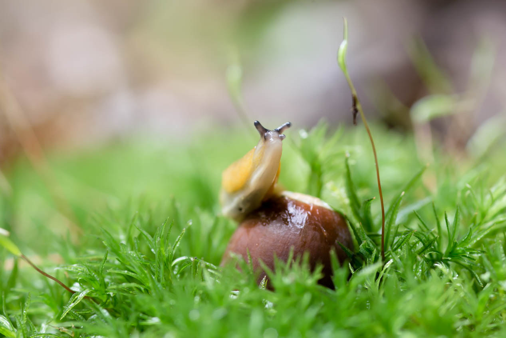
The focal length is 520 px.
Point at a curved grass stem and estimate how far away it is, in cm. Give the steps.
Location: (356, 111)
Edges: (343, 17), (384, 259)
Span in pixels = sqrt((384 - 343)^2 + (259 - 17)^2) = 245 px
True span: about 3.6 cm
Distance = focal length * true span / span in pixels = 520 * 3.6 / 245 = 7.6 cm
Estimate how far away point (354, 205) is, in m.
0.091
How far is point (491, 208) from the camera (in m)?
0.092
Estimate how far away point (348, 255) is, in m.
0.083
